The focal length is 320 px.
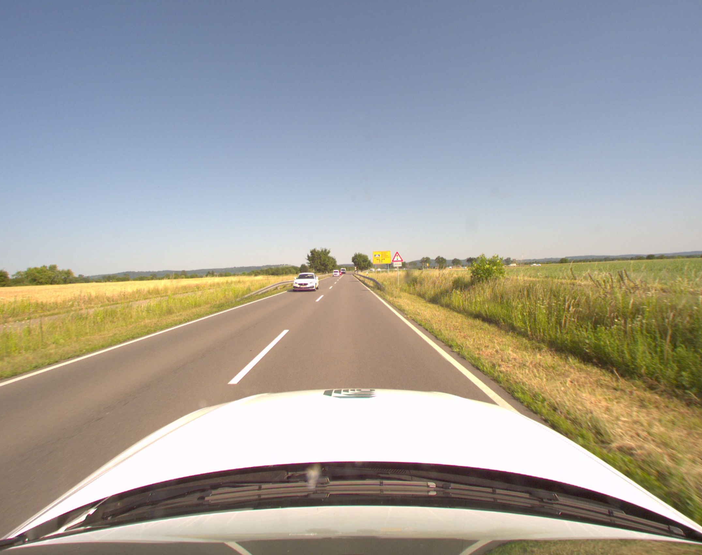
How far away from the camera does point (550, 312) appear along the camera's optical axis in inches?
310

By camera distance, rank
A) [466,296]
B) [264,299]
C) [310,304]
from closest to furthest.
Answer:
1. [466,296]
2. [310,304]
3. [264,299]

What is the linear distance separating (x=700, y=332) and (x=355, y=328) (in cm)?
625

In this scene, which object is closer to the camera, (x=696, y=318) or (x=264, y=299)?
(x=696, y=318)

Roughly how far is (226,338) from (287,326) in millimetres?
1909

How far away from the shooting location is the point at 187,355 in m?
6.03

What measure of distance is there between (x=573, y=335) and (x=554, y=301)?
1799 mm

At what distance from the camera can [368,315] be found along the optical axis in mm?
10814

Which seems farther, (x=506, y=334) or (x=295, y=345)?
(x=506, y=334)

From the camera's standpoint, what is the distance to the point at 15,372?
4973mm

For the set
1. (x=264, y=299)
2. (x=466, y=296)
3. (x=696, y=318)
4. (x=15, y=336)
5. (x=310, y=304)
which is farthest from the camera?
(x=264, y=299)

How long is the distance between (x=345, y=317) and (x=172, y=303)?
9.91 m

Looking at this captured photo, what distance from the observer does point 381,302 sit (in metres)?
15.1

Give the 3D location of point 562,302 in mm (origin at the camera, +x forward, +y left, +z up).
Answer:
(7081, -4646, -542)

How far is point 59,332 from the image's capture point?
332 inches

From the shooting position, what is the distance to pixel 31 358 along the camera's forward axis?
599 centimetres

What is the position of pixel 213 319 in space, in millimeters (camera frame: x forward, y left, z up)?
(10488, 4600, -1382)

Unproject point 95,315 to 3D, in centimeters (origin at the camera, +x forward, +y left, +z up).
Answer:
(1099, 902, -130)

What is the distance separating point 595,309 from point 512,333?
1.72 m

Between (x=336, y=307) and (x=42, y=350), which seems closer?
(x=42, y=350)

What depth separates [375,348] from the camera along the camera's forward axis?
6262mm

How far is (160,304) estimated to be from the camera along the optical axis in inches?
567

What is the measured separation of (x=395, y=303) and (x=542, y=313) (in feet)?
23.5
